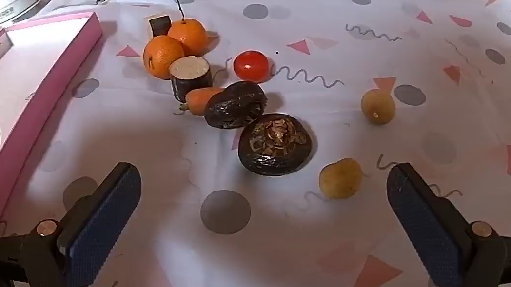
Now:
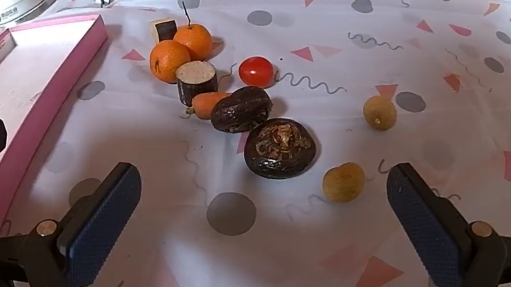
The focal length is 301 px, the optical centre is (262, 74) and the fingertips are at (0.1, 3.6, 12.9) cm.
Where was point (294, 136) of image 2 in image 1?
[289, 132]
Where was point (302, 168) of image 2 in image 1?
[297, 165]
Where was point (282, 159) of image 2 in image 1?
[277, 155]
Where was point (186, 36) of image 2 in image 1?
[180, 31]
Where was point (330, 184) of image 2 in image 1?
[327, 181]
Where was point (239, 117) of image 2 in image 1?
[232, 112]
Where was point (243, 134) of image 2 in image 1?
[237, 130]
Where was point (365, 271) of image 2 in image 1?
[363, 270]
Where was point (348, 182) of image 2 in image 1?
[345, 178]
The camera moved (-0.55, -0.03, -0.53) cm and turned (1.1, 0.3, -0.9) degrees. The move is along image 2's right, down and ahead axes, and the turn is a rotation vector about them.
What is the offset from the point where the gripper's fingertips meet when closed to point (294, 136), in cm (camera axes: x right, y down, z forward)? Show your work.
In image 1: (289, 132)
Lens distortion: small
Corrected for the turn = (289, 132) rotated by (-1.1, -0.3, 0.9) degrees = (287, 138)
Shift in x = 287 − 294 = -7 px, too small to triangulate
Depth ≈ 19.8 cm
Right of the camera = (x − centre x) × depth / focal length = (294 − 262) × 19.8 / 301 = 2.1 cm
Down from the camera = (y − centre y) × depth / focal length = (136 − 74) × 19.8 / 301 = 4.1 cm
Offset = (right, down, depth) − fingertips = (2.1, 4.1, 19.8) − (0.1, 3.6, 12.9) = (2.0, 0.5, 6.9) cm
Between the fingers? no
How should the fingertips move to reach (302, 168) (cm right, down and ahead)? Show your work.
In image 1: (297, 165)
Lens distortion: small
Corrected for the turn = (297, 165) rotated by (-1.1, -0.3, 0.9) degrees = (294, 172)
Shift in x = 294 − 302 = -8 px, too small to triangulate
Depth ≈ 19.0 cm
Right of the camera ≈ 2.6 cm
Down from the camera ≈ 6.2 cm
Offset = (right, down, depth) − fingertips = (2.6, 6.2, 19.0) − (0.1, 3.6, 12.9) = (2.5, 2.6, 6.1) cm
Between the fingers? no
